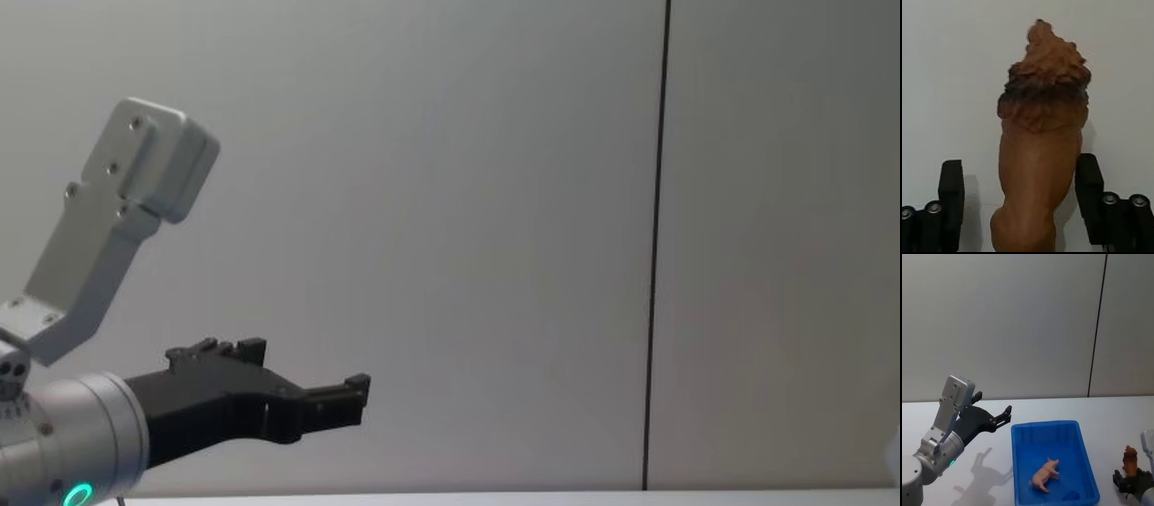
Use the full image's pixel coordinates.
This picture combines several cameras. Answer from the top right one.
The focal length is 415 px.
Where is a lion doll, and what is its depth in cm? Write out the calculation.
Location: (1038, 151)
Edges: (1001, 134), (1080, 150)
Span in the image = sqrt((1080 - 1001)^2 + (150 - 134)^2) = 81 px
Physical span: about 3.0 cm
Distance from the camera = focal length * physical span / span in the image = 415 * 3.0 / 81 = 15.4 cm
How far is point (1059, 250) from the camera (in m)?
0.175
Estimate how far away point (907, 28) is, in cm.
23.5
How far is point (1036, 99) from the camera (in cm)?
14.4
